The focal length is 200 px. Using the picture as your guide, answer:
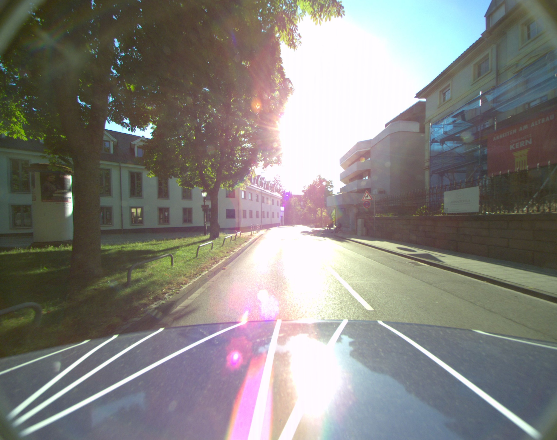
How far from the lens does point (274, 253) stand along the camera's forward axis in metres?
9.61

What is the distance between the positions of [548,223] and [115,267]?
40.4ft

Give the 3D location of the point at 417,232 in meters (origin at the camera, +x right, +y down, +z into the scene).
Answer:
(7.31, 0.58, 10.40)

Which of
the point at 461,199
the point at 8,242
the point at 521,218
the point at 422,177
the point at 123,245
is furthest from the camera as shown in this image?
the point at 422,177

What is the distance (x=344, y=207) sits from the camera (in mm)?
25421

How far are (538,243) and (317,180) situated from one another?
33.4m

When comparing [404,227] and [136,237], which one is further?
[136,237]

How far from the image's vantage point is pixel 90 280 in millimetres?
4247

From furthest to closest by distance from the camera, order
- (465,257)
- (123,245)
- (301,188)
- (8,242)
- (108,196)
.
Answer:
1. (301,188)
2. (108,196)
3. (8,242)
4. (123,245)
5. (465,257)

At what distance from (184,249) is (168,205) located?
1630cm

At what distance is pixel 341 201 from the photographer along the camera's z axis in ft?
76.2

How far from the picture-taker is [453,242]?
325 inches

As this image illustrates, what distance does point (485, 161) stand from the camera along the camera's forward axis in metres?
9.35

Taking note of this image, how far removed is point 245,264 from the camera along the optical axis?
7.43 meters

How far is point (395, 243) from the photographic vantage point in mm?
11354

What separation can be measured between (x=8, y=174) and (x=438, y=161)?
31207 millimetres

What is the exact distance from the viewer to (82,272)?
13.7ft

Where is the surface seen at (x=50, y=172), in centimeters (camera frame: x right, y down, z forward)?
(-991, -214, 847)

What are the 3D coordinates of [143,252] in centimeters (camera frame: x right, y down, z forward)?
(-585, 132, 838)

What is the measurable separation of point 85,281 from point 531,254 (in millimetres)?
11504

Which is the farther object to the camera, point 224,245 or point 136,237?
point 136,237

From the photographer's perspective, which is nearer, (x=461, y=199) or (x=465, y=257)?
(x=465, y=257)

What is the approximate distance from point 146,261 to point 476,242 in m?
11.9
